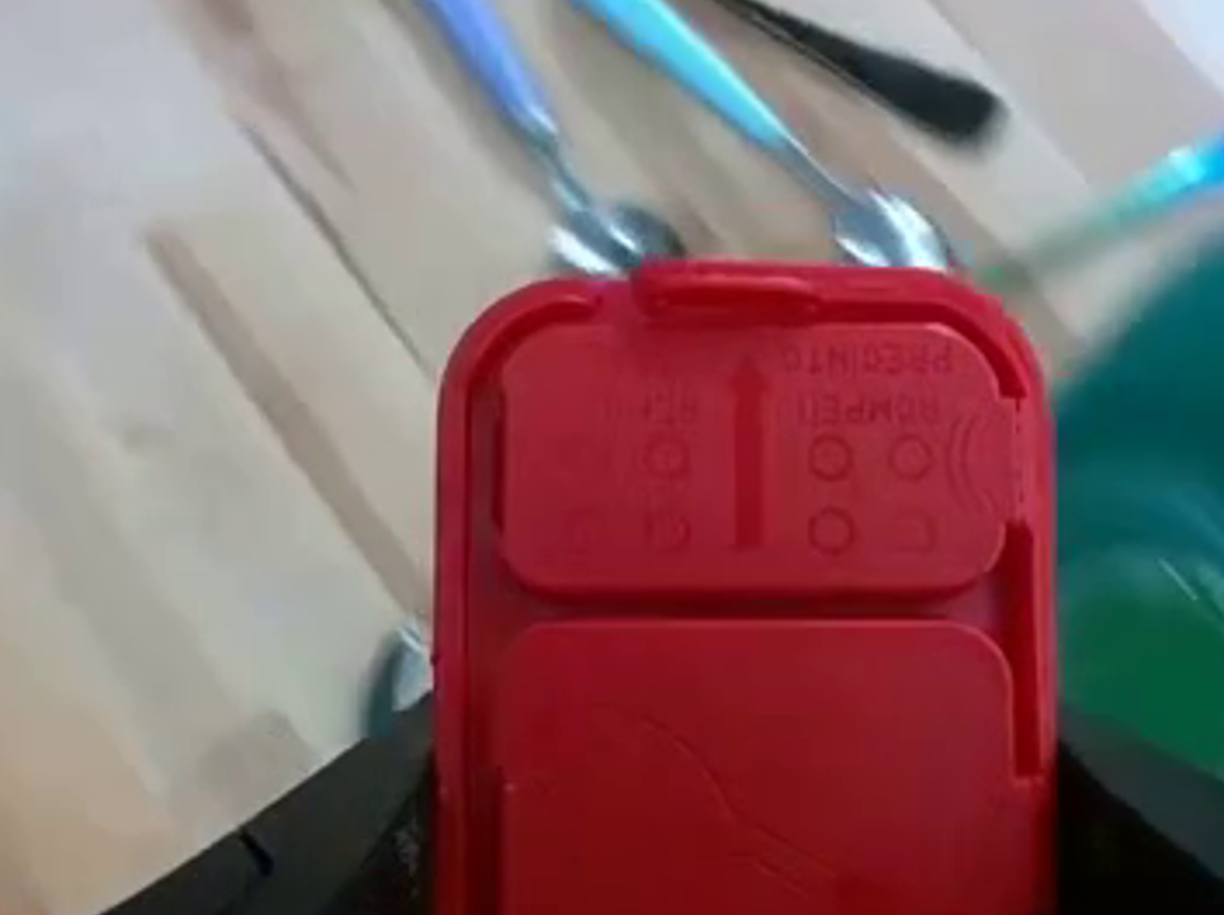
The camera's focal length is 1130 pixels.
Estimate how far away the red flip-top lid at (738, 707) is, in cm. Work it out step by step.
Actual size ≈ 4.5 cm
Opposite edges: (437, 705), (1050, 710)
Size in pixels = sqrt((1050 - 437)^2 + (710 - 705)^2) = 613 px
Distance from the camera = focal length * actual size / size in pixels = 1130 * 4.5 / 613 = 8.3 cm
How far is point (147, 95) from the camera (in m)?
0.33
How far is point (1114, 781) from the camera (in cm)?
8.4
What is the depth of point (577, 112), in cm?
31.9
